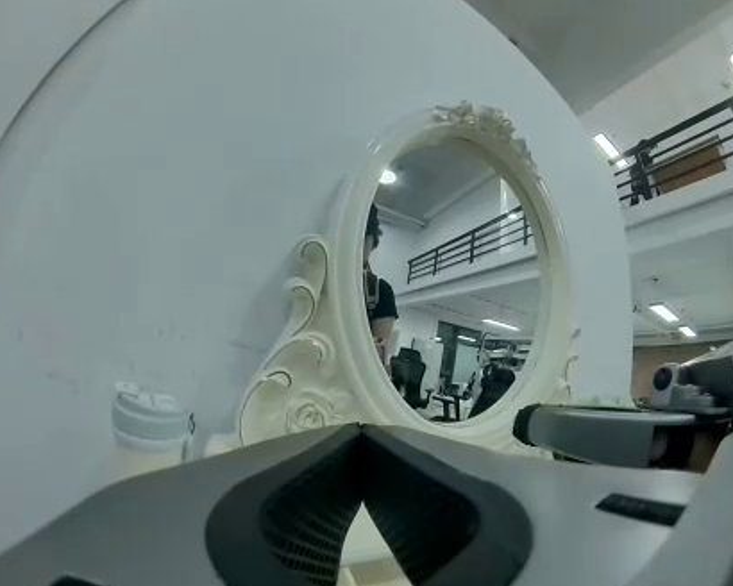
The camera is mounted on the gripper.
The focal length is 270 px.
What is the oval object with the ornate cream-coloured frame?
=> A mirror
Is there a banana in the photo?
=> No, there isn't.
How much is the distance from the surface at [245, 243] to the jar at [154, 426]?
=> 10.7 inches
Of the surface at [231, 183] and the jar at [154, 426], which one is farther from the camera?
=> the surface at [231, 183]
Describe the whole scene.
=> A decorative cream-framed piece stands against a pale wall, with a lidded container to its left and grey and black gripper parts in the foreground. Its glass reflects a person in a dark top, office chairs and a railed upper level. On the right, the room opens out to a balcony and bright ceiling lights.
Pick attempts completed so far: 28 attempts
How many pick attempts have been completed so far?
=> 28 pick attempts have been completed so far.
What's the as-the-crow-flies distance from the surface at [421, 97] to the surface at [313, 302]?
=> 22.0 inches
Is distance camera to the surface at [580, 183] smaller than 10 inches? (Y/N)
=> N
